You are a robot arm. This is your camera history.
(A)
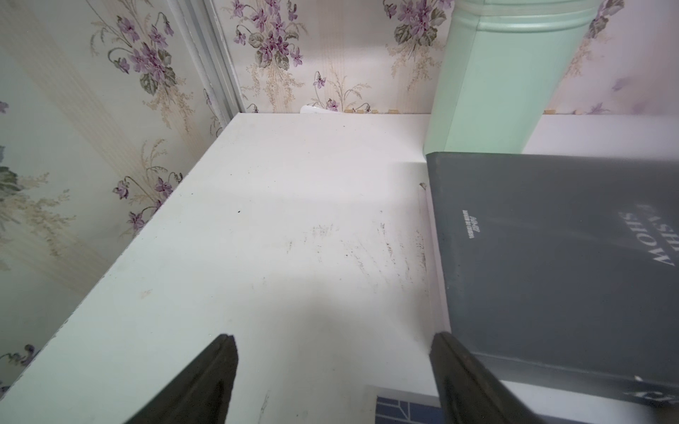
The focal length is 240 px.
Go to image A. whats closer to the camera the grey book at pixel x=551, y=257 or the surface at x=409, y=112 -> The grey book at pixel x=551, y=257 is closer to the camera.
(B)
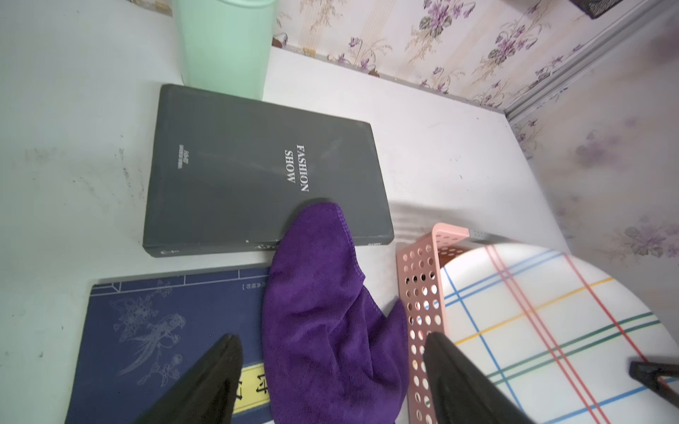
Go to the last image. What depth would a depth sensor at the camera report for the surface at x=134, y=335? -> Around 8.0in.
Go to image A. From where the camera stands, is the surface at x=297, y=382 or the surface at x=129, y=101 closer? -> The surface at x=297, y=382, it seems.
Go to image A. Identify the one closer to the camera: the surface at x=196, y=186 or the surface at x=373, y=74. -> Closer: the surface at x=196, y=186
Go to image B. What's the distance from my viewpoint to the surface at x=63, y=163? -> Roughly 9.1in from the viewpoint.
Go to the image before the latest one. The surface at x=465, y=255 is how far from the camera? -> Roughly 6.4in.
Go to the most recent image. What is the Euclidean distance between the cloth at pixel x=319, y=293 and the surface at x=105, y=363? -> Straight line: 7.4in.
